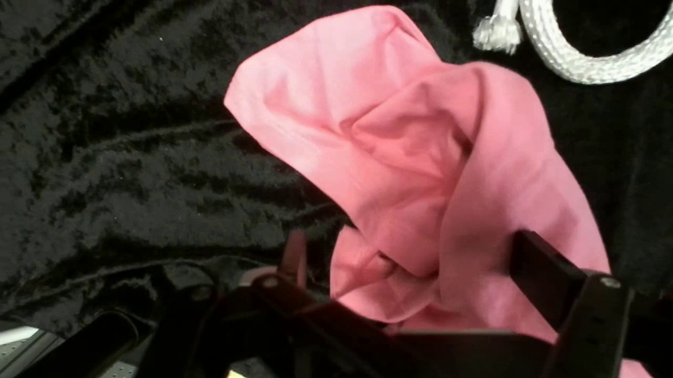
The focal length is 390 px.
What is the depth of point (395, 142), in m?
0.199
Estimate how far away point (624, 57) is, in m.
0.193
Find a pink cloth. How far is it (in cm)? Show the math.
Position in the image: (412, 132)
Edge pixels: (340, 233), (545, 118)
Size in pixels = √((545 - 340)² + (233 - 118)²) = 235 px
Physical size ≈ 11.8 cm
Depth = focal length × physical size / size in pixels = 390 × 11.8 / 235 = 19.6 cm
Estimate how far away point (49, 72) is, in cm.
24.1
